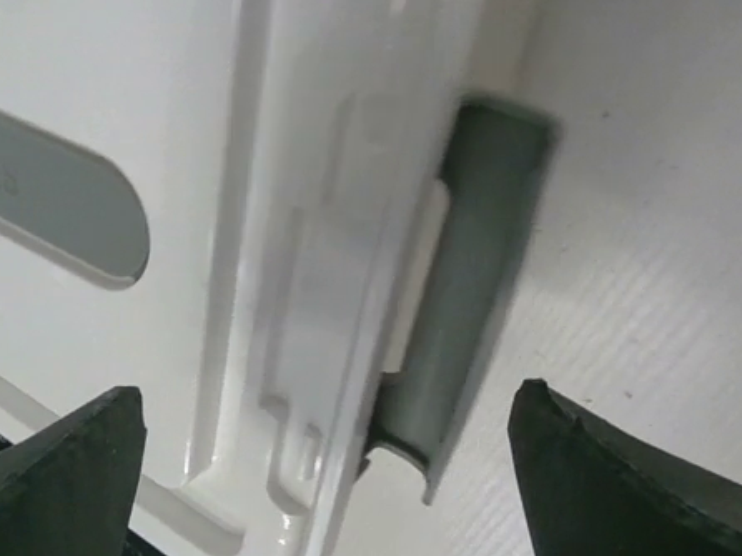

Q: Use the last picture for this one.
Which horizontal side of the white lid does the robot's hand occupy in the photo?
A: right
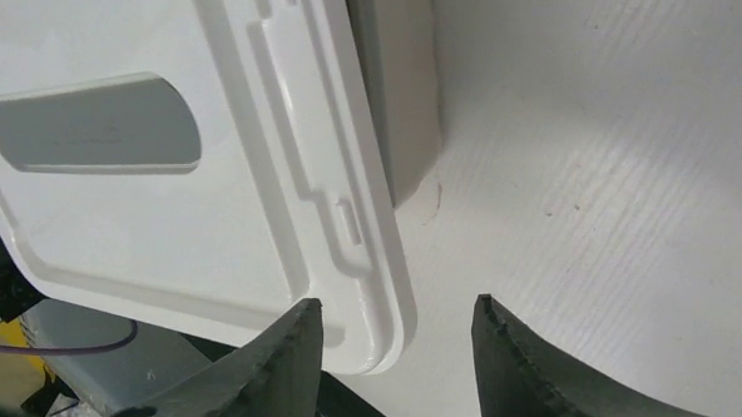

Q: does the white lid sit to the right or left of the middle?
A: left
